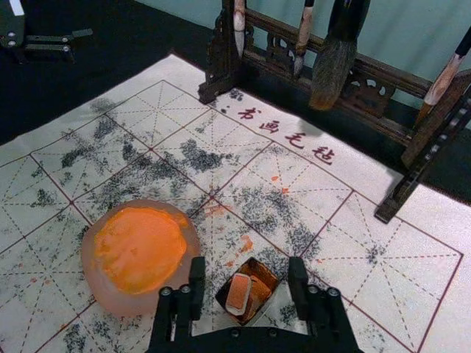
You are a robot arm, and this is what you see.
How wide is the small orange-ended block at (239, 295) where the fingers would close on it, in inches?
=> about 0.5 inches
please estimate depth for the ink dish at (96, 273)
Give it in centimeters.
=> about 22.7 centimeters
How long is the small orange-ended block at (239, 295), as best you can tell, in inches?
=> about 0.9 inches
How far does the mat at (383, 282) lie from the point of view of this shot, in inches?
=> about 9.0 inches
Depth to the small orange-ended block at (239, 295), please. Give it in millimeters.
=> about 164 millimeters
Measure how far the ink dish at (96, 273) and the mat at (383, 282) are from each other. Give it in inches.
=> about 8.9 inches
